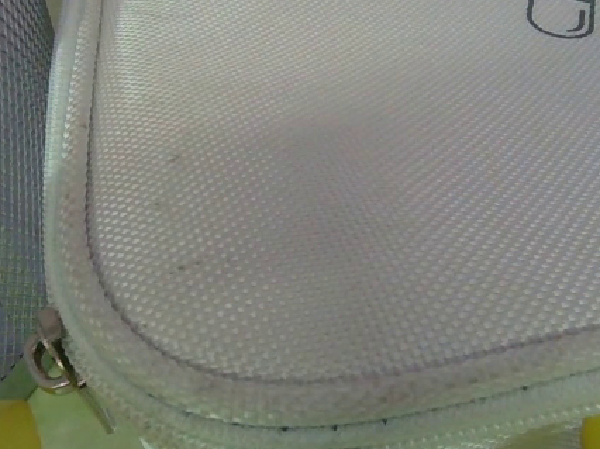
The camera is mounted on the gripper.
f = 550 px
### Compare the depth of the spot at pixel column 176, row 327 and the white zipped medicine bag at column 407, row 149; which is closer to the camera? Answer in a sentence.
Between the spot at pixel column 176, row 327 and the white zipped medicine bag at column 407, row 149, the one that comes first in depth is the spot at pixel column 176, row 327.

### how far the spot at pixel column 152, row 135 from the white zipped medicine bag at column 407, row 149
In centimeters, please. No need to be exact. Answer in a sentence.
The straight-line distance between the spot at pixel column 152, row 135 and the white zipped medicine bag at column 407, row 149 is 5 cm.

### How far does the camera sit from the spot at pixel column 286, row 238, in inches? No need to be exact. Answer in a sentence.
The depth of the spot at pixel column 286, row 238 is 3 in.

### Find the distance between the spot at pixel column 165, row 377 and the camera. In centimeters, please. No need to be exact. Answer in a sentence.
The depth of the spot at pixel column 165, row 377 is 7 cm.

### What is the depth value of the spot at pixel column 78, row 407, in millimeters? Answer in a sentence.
The camera sees the spot at pixel column 78, row 407 at a depth of 162 mm.

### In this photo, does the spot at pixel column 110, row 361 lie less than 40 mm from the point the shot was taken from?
no

